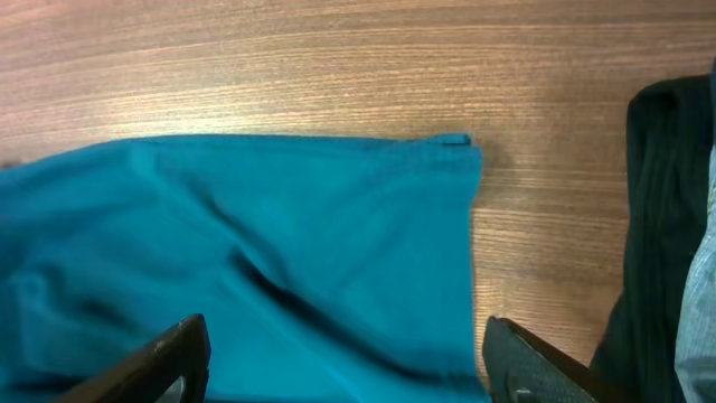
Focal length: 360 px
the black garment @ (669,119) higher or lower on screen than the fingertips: Higher.
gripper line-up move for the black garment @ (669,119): Right: 7 inches; up: 1 inch.
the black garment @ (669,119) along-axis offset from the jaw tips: 5 inches.
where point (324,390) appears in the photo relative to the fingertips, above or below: Below.
